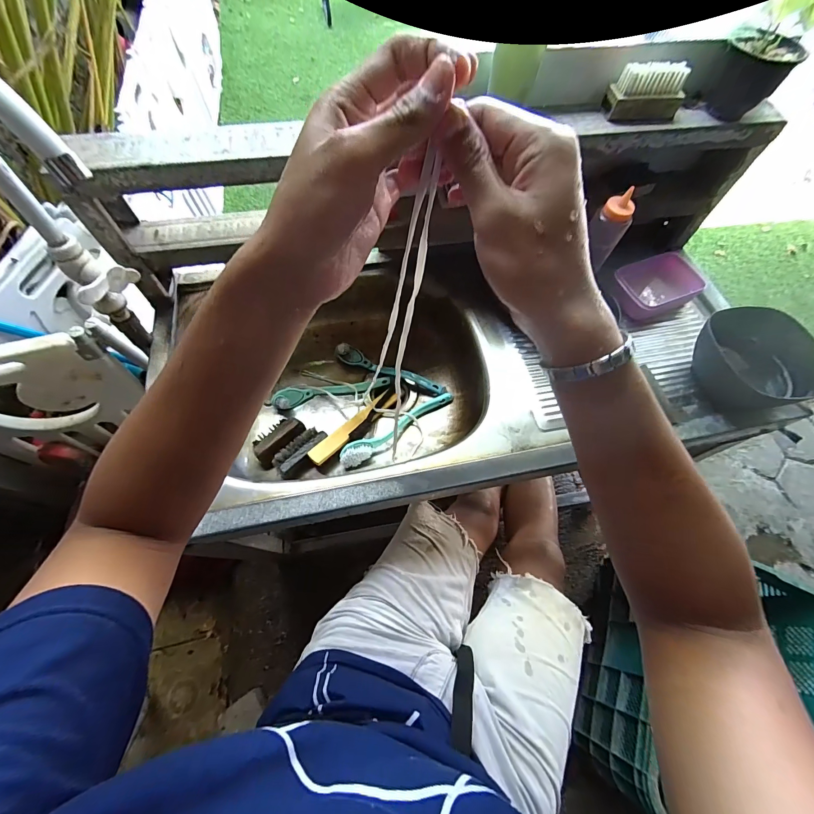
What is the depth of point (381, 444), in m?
0.646
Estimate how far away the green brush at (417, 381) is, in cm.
71.9
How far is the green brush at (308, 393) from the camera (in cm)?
70.5
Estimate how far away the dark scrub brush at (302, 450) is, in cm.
63.7
